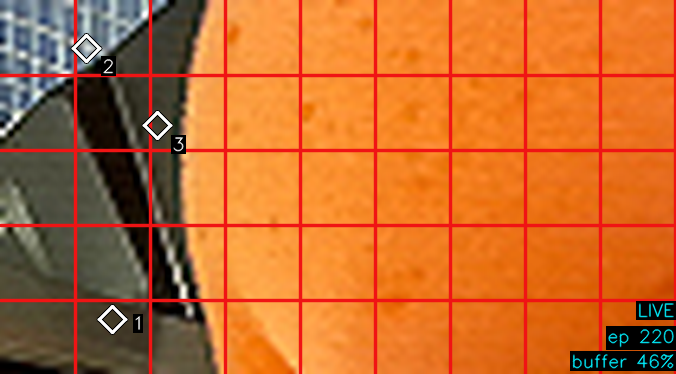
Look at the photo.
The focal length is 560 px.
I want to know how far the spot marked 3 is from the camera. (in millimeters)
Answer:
461
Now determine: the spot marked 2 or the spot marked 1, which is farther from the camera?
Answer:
spot marked 2
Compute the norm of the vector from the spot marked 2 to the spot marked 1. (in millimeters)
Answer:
626
